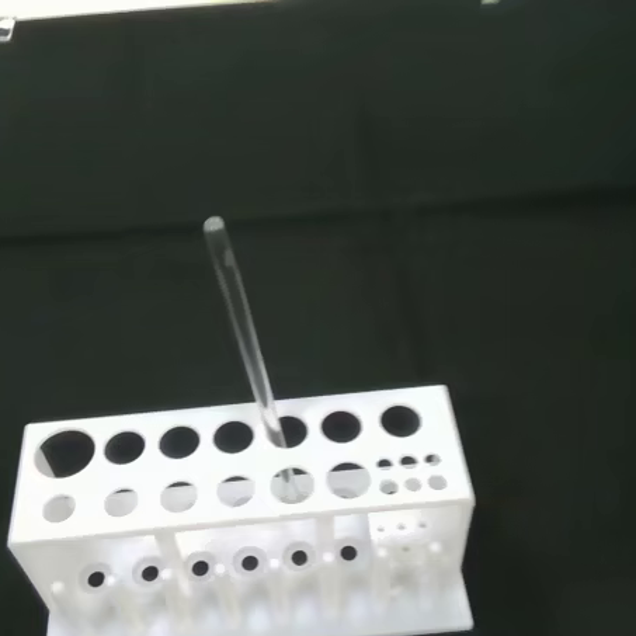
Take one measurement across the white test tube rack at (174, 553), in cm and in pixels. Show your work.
Physical size: about 22.6 cm
Edges: (12, 550), (472, 507)
Size in pixels = sqrt((472 - 12)^2 + (550 - 507)^2) = 462 px
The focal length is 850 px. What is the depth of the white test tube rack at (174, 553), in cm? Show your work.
Distance from the camera = focal length * physical size / size in pixels = 850 * 22.6 / 462 = 41.6 cm
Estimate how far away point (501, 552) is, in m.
0.50
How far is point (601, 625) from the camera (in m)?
0.47
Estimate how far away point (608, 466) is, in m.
0.53
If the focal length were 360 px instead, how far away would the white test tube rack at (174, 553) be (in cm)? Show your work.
Distance from the camera = focal length * physical size / size in pixels = 360 * 22.6 / 462 = 17.6 cm
